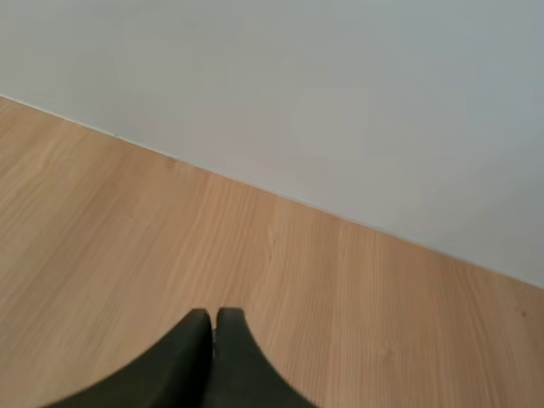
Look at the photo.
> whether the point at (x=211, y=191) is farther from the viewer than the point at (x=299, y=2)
Yep
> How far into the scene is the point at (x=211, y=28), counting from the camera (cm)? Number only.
37.7
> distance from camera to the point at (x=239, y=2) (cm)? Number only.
35.7
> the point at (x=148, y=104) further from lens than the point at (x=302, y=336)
Yep
